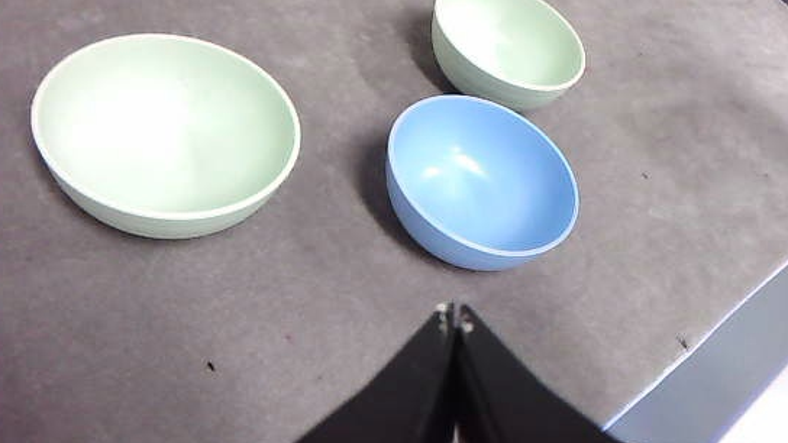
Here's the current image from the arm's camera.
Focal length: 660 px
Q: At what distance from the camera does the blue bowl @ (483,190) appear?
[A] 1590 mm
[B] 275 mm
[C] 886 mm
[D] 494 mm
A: [D] 494 mm
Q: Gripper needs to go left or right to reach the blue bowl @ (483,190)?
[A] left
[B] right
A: [B] right
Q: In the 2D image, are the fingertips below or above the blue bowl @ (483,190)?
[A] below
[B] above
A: [A] below
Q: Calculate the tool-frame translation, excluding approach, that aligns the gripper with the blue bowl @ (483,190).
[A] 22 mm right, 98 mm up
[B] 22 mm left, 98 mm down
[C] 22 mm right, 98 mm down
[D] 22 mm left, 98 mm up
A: [C] 22 mm right, 98 mm down
